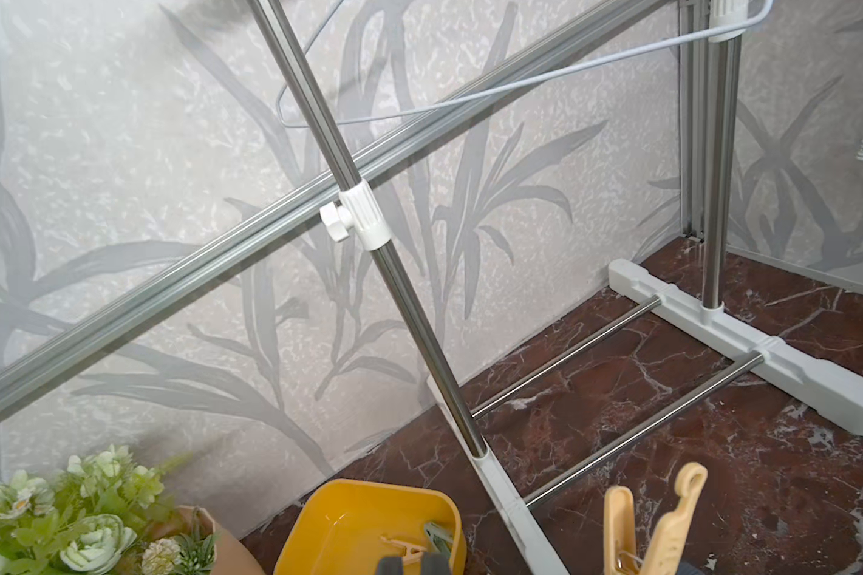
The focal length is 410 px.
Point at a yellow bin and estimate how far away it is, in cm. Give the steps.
Pixel: (353, 516)
Endpoints: (280, 556), (460, 521)
Apparent size = √((460 − 280)² + (556 − 521)²) = 183 px
Real size ≈ 24.9 cm
Depth = focal length × real size ÷ apparent size = 410 × 24.9 ÷ 183 = 55.8 cm
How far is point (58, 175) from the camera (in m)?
0.418
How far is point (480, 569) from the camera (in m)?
0.495
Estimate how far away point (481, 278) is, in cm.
68.0
